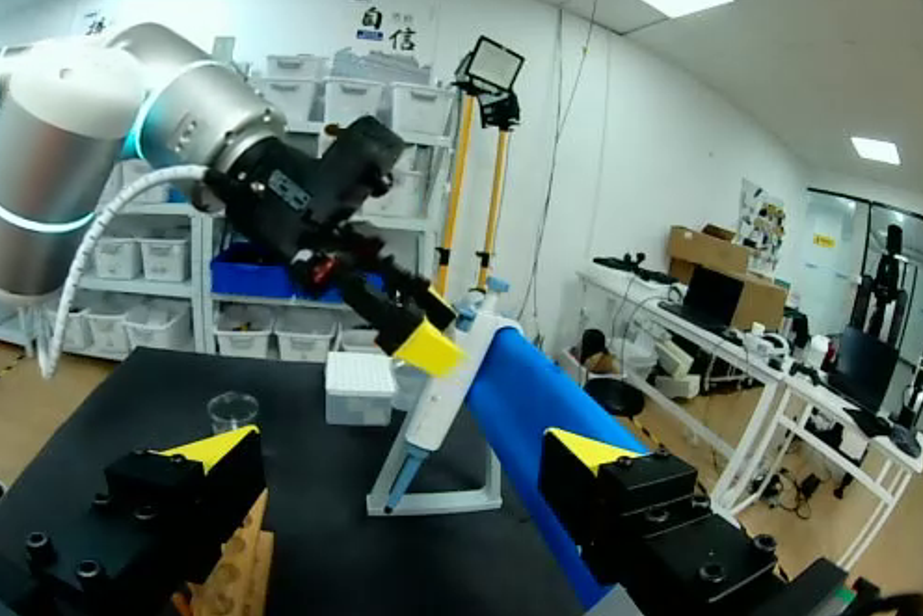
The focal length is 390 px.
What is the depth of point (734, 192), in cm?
275.0
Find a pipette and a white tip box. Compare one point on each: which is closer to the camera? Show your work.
Pipette: at (434, 401), depth: about 28.9 cm
White tip box: at (361, 388), depth: about 57.3 cm
Depths: 28.9 < 57.3
Answer: pipette
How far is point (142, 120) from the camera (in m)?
0.211
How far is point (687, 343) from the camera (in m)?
2.478
